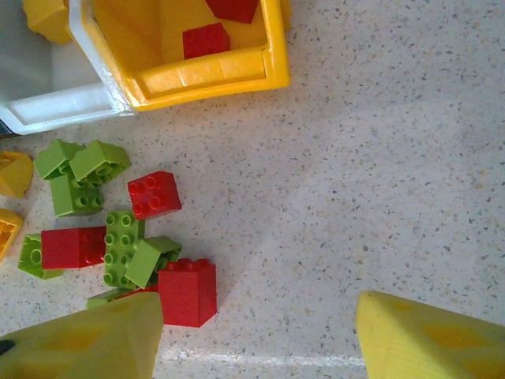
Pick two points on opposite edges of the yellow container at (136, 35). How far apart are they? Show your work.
Actual size ≈ 12.2 cm
Edges: (99, 55), (286, 55)
Apparent size = 286 − 99 = 187 px
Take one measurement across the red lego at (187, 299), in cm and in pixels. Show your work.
Actual size ≈ 4.6 cm
Edges: (187, 259), (187, 326)
Apparent size = 326 − 259 = 67 px
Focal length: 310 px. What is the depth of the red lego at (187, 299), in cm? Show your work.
Depth = focal length × actual size ÷ apparent size = 310 × 4.6 ÷ 67 = 21.3 cm
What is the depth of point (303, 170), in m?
0.227
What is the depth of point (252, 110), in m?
0.239
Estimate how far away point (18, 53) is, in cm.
26.5
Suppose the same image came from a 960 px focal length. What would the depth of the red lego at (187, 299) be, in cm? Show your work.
Depth = focal length × actual size ÷ apparent size = 960 × 4.6 ÷ 67 = 65.9 cm
